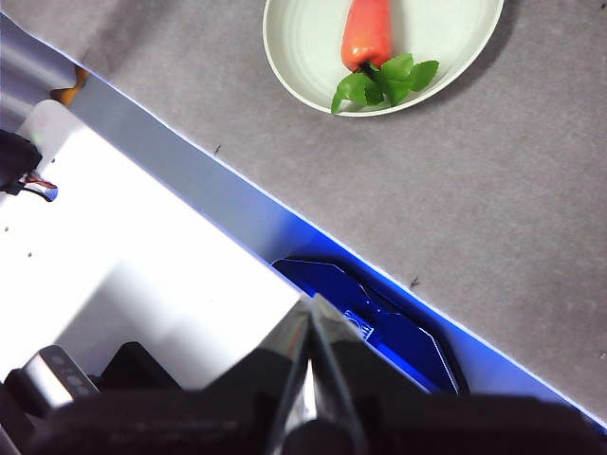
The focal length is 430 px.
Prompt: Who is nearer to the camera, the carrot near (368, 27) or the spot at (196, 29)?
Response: The carrot near (368, 27)

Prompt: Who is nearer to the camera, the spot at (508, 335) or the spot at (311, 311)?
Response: The spot at (311, 311)

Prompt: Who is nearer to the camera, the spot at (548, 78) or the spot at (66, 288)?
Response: The spot at (548, 78)

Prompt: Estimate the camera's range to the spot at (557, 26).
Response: 32.8 cm

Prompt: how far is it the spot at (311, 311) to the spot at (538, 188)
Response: 25.7 cm

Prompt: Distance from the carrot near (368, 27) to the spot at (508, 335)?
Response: 25.6 cm

